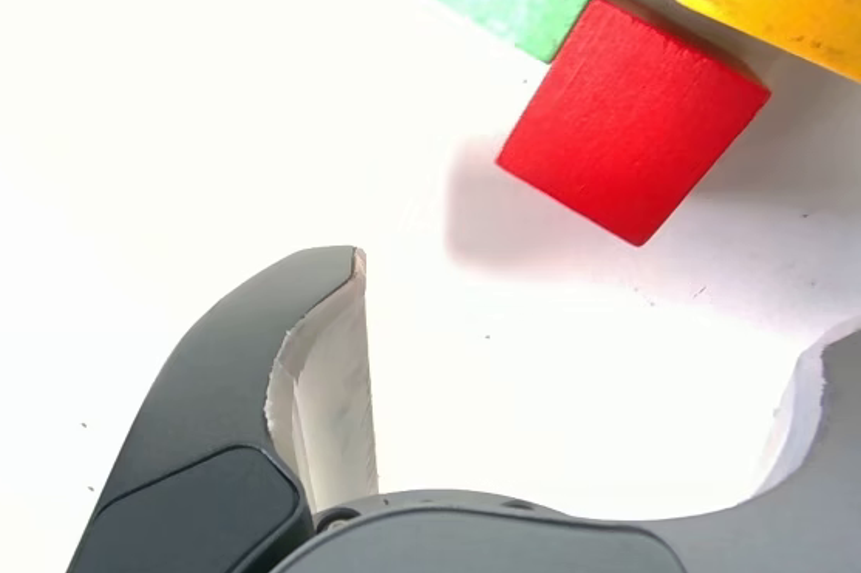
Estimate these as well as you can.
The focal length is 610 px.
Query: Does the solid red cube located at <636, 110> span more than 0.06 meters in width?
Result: No.
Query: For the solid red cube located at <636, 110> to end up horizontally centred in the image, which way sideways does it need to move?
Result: Left.
